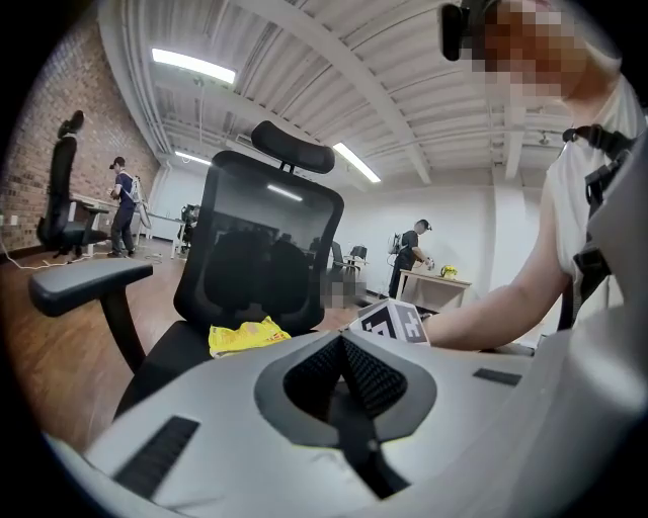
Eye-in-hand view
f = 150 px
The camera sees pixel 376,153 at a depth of 214 centimeters.
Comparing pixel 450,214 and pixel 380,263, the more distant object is pixel 380,263.
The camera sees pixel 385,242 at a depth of 340 centimeters.
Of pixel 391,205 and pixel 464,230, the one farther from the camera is pixel 391,205.
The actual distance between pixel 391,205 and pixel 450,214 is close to 131 centimeters.
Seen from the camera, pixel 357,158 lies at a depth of 232 centimeters.
